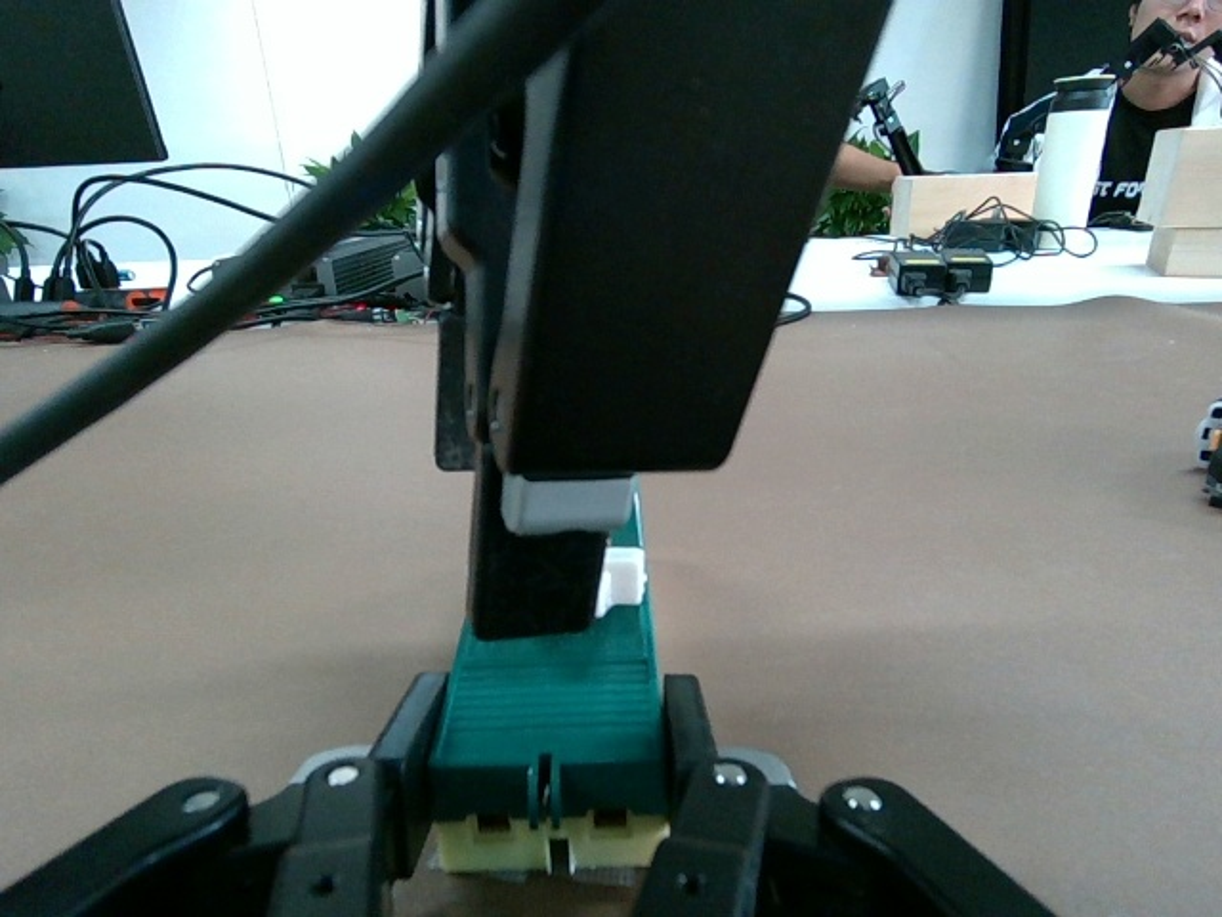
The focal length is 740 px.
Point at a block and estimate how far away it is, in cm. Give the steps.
Position in the image: (927, 201)
Endpoints: (893, 207), (1034, 201)
Size in the image = sqrt((1034 - 893)**2 + (207 - 201)**2) = 141 px
True size ~ 20.4 cm
Depth = focal length * true size / size in the image = 740 * 20.4 / 141 = 107.1 cm
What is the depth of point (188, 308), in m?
0.11
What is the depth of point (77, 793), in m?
0.17
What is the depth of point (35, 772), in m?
0.17
